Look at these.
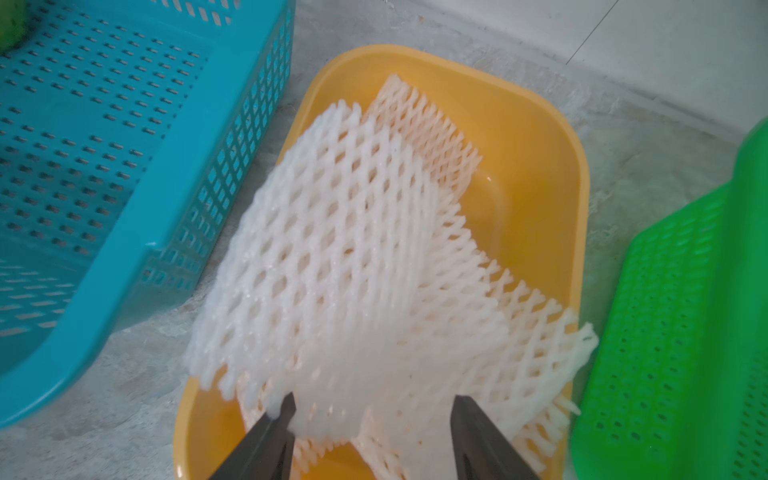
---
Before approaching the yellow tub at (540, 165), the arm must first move 109 mm right and 58 mm up.
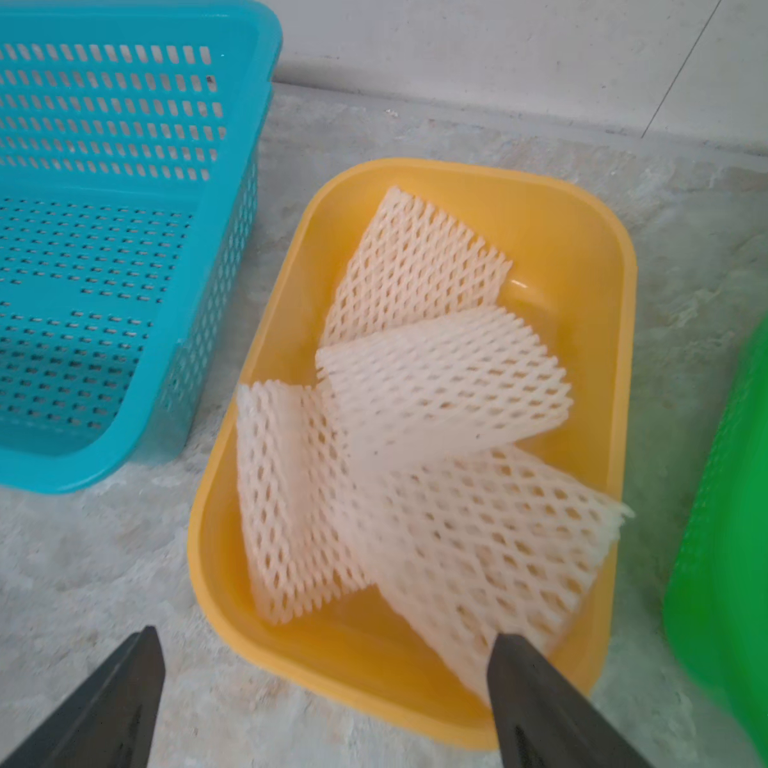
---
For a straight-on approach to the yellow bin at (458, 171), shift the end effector 71 mm right and 90 mm up.
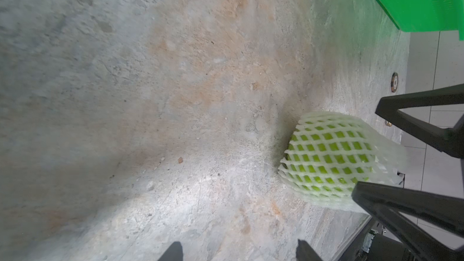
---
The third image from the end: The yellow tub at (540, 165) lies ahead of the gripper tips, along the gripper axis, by 121 mm.
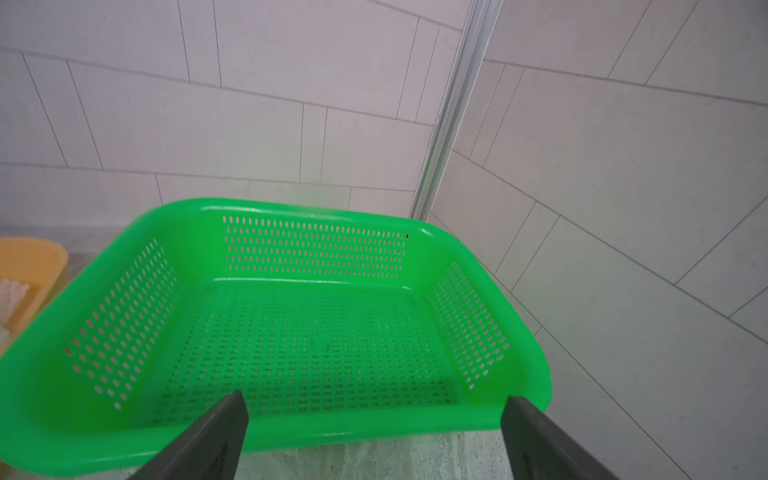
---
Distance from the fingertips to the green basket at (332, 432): 89 mm.
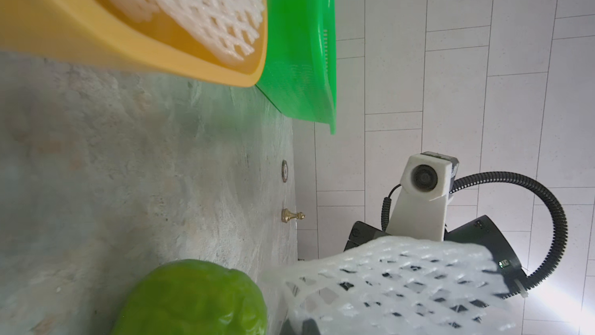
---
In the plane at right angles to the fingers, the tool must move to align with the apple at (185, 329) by 47 mm left and 13 mm down.
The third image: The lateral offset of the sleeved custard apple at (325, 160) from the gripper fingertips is 73 mm right.
